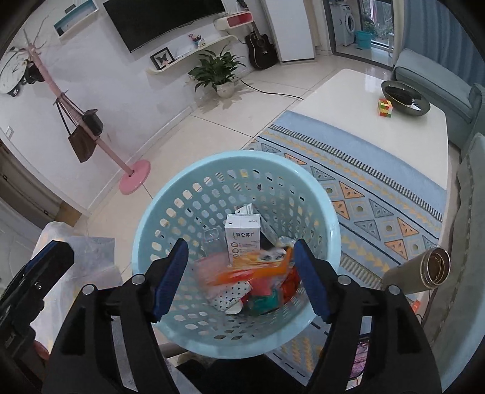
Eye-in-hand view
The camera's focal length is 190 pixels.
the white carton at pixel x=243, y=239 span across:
5.0 cm
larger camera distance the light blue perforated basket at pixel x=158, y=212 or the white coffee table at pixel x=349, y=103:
the white coffee table
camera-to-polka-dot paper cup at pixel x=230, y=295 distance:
28.4 cm
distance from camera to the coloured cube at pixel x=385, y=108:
50.5 cm
